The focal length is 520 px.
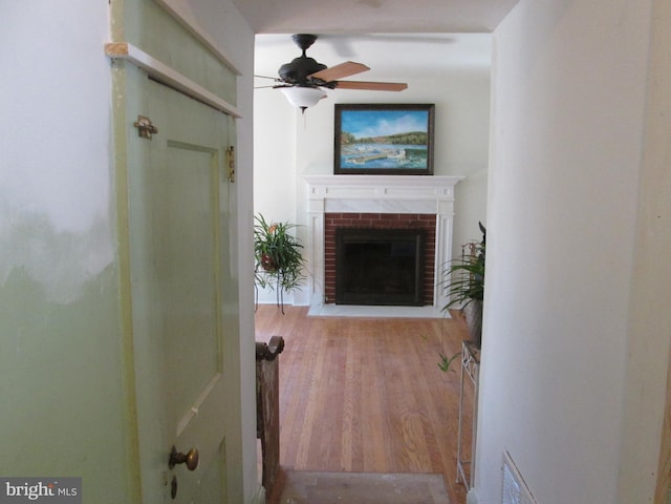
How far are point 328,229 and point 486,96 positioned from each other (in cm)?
222

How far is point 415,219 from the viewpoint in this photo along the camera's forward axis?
5629 millimetres

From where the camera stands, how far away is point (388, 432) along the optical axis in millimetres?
3080

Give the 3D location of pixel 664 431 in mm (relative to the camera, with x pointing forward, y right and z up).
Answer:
(842, 537, -292)

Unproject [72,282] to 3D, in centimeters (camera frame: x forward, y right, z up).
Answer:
(86, -44, -5)

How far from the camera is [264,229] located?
5.52m

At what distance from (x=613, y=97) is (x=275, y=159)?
4936 mm

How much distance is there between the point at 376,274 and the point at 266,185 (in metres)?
1.59

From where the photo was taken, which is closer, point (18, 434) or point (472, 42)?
point (18, 434)

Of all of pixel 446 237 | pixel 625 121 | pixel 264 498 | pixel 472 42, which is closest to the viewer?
pixel 625 121

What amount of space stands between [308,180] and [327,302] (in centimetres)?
139

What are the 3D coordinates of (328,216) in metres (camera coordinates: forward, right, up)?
(5.68, -0.08, 0.39)

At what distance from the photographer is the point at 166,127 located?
104 centimetres

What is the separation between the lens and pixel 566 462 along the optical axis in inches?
48.7

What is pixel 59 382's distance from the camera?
0.87m

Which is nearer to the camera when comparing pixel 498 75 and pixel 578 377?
pixel 578 377

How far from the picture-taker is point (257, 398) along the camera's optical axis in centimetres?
227

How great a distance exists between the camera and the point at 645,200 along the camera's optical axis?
2.92ft

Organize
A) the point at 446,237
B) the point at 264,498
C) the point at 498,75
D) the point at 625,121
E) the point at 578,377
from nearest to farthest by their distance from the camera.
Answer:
the point at 625,121
the point at 578,377
the point at 498,75
the point at 264,498
the point at 446,237

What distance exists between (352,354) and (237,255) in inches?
113

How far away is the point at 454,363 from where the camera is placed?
4.25m

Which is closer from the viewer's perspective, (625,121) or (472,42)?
(625,121)

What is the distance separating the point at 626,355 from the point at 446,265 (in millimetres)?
4746
